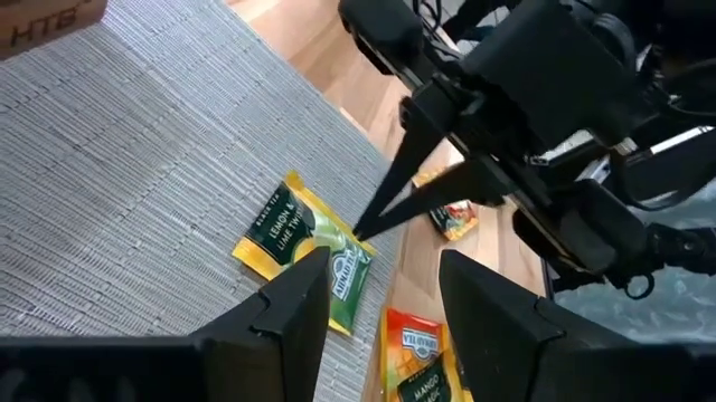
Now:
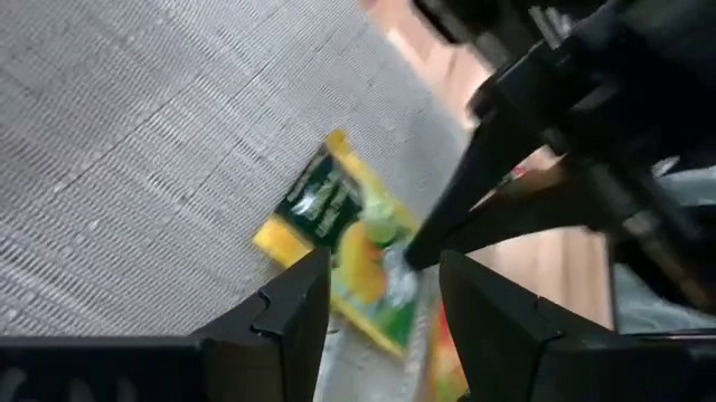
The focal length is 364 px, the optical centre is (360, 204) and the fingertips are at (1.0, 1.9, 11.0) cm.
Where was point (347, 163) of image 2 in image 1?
[301, 195]
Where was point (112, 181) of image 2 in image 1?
[148, 215]
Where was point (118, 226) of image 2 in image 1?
[151, 245]
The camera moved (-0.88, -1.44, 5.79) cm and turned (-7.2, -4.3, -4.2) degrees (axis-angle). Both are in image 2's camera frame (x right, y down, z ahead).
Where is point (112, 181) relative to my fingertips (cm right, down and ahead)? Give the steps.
Match in image 1: (148, 215)
Lens distortion: small
Without the rotation = (148, 215) rotated by (7.2, 4.3, 4.2) degrees = (183, 156)
Shift in x = 183 - 112 = 71 px
Pixels from centre = 183 - 360 = -177 px
Depth = (focal length * move right - pixels from centre * move ahead) / shift = (364 * (-0.88) - (-177) * 5.79) / 71 = (-320.32 - (-1024.83)) / 71 = 704.51 / 71 = 9.9 cm
Right of the camera = (x - centre x) * depth / focal length = (112 - 360) * 9.9 / 364 = -6.7 cm
Down from the camera = (y - centre y) * depth / focal length = (181 - 204) * 9.9 / 364 = -0.6 cm
From the fingertips = (right, down, depth) - fingertips = (-6.7, -0.6, 9.9) - (1.0, 1.9, 11.0) = (-7.7, -2.5, -1.1) cm
Would the fingertips close on that exact spot? no
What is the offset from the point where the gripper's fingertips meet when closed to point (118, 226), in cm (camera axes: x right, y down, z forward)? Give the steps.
Match in image 1: (151, 245)
Lens distortion: small
Without the rotation = (151, 245) rotated by (7.2, 4.3, 4.2) degrees = (186, 185)
Shift in x = 186 - 118 = 68 px
Pixels from centre = 186 - 360 = -174 px
Depth = (focal length * move right - pixels from centre * move ahead) / shift = (364 * (-0.88) - (-174) * 5.79) / 68 = (-320.32 - (-1007.46)) / 68 = 687.14 / 68 = 10.1 cm
Right of the camera = (x - centre x) * depth / focal length = (118 - 360) * 10.1 / 364 = -6.7 cm
Down from the camera = (y - centre y) * depth / focal length = (226 - 204) * 10.1 / 364 = 0.6 cm
From the fingertips = (right, down, depth) - fingertips = (-6.7, 0.6, 10.1) - (1.0, 1.9, 11.0) = (-7.7, -1.3, -0.9) cm
Would the fingertips close on that exact spot? no
